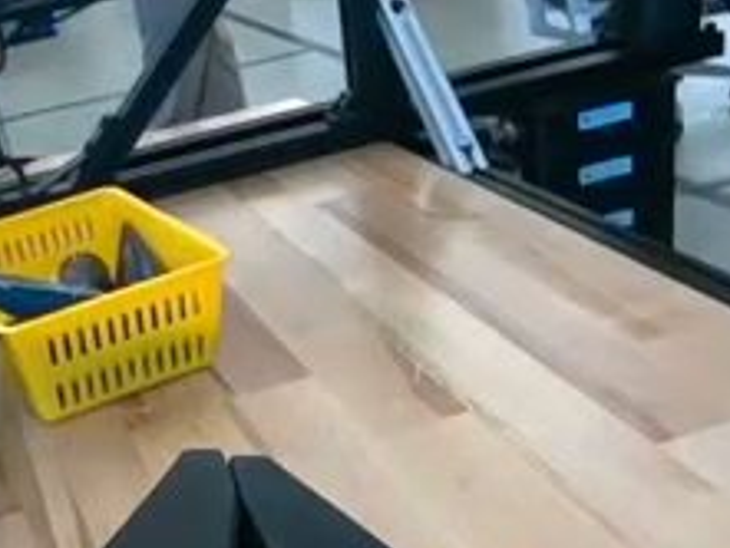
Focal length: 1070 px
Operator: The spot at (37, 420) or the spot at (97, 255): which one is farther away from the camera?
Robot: It's the spot at (97, 255).
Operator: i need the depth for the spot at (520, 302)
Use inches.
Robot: About 21.5 in from the camera.
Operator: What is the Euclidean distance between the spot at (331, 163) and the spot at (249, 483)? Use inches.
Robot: About 27.5 in, straight-line.
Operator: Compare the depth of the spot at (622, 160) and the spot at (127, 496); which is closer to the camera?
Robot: It looks like the spot at (127, 496) is nearer.
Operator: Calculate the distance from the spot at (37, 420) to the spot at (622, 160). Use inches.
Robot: Roughly 22.0 in.
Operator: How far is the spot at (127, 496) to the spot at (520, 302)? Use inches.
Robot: approx 8.8 in
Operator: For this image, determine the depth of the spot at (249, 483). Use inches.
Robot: Looks like 3.7 in.
